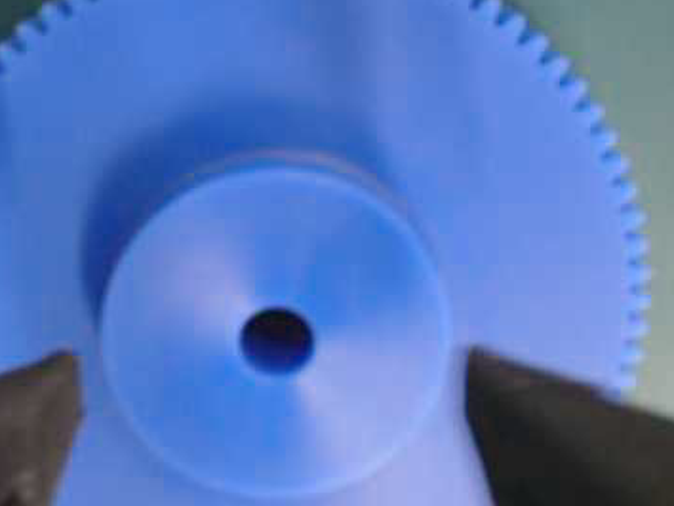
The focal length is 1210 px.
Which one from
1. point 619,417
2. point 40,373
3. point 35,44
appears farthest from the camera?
point 35,44

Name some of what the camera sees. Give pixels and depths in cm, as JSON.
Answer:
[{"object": "large gear", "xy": [280, 442], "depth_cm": 20.2}]

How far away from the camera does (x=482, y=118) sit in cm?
19.9

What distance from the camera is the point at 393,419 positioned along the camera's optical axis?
0.202m

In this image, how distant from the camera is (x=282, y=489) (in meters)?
0.205

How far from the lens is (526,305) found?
20.8 centimetres

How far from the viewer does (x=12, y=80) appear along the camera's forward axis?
0.637 feet

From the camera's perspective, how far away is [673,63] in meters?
0.211

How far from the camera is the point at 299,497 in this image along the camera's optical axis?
8.12 inches

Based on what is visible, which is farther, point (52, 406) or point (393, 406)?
point (393, 406)

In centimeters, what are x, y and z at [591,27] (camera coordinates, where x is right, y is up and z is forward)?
(4.3, 3.8, 20.9)

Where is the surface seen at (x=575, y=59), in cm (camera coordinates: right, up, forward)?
(4.1, 3.3, 21.0)

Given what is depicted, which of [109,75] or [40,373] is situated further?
[109,75]

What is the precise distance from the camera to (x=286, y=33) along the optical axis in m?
0.194

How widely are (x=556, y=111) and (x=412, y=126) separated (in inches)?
0.93

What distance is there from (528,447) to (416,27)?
0.083 metres

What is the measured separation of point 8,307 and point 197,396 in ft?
0.118

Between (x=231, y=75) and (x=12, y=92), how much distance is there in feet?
0.116
